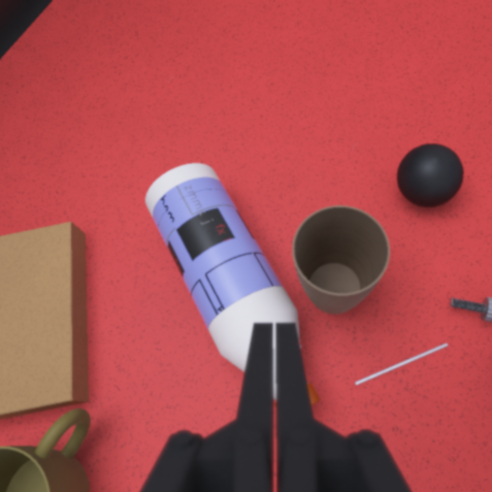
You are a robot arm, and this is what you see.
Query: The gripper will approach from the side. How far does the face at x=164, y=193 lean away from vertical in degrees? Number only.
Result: 66
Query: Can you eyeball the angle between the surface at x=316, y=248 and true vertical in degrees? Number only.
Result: 7
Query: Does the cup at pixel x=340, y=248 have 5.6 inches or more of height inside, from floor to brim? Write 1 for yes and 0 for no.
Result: 0
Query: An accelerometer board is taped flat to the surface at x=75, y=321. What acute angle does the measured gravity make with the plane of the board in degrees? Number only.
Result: 2
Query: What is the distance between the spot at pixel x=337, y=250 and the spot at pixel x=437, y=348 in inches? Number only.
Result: 4.3
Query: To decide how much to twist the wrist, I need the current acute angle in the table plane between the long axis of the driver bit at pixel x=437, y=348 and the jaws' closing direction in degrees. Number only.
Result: 21
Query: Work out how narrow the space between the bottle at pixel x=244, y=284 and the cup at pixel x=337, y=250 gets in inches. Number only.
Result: 0.5
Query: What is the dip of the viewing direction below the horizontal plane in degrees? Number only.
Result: 67
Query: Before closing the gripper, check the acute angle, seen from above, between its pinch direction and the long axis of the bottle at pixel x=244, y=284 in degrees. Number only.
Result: 61
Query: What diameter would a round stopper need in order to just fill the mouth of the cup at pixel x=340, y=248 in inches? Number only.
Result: 2.4
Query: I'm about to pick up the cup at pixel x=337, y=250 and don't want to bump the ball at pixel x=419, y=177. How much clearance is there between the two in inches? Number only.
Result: 2.7
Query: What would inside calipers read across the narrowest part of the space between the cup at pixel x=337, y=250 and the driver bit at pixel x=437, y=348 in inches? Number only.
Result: 2.0
